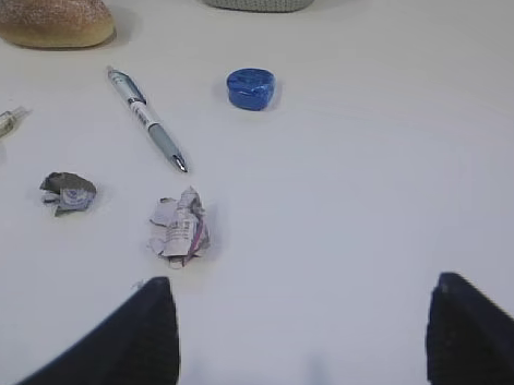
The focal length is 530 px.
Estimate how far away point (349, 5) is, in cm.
55.8
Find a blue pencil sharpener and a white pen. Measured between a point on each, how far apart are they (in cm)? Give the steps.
Blue pencil sharpener: pixel (251, 84), depth ≈ 46.4 cm
White pen: pixel (122, 83), depth ≈ 47.2 cm
Offset in the image plane ≈ 11.3 cm
Depth offset = 47.2 − 46.4 = 0.8 cm
Total distance = √(offset in the image plane² + depth offset²) = √(11.3² + 0.8²) = 11.3 cm
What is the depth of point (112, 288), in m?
0.36
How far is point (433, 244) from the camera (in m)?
0.38
